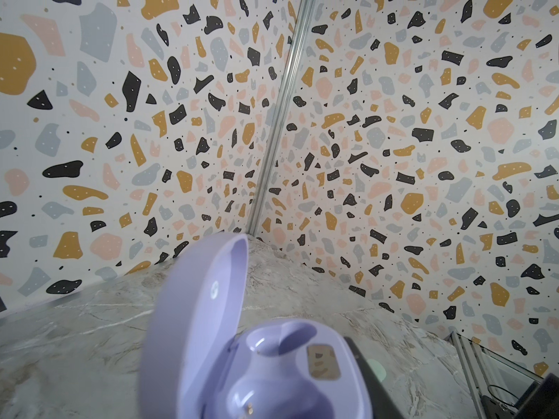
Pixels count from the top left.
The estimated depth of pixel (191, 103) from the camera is 534 millimeters.
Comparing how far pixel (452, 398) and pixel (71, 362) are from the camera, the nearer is pixel (71, 362).
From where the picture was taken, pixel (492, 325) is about 625 millimeters away.
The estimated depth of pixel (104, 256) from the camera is 481 millimeters.
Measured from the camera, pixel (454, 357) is 560 millimeters away.
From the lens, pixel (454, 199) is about 644 millimeters away.
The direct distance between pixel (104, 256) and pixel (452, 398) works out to 751 millimeters.
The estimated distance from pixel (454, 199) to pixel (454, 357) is 386 millimeters.
